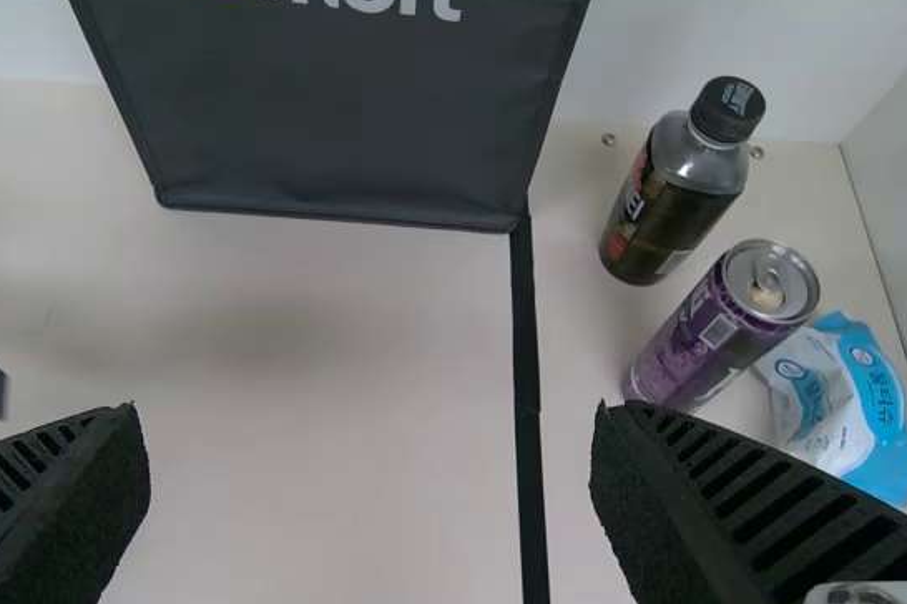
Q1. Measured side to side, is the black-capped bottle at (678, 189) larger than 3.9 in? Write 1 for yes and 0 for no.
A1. 0

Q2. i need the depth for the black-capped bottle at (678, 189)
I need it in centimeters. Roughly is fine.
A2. 43 cm

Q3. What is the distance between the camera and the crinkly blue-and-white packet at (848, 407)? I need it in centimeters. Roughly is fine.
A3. 42 cm

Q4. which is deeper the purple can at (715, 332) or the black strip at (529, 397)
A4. The black strip

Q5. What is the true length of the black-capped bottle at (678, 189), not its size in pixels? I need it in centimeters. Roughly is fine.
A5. 17 cm

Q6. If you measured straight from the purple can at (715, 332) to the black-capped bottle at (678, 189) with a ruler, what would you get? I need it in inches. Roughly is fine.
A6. 5 in

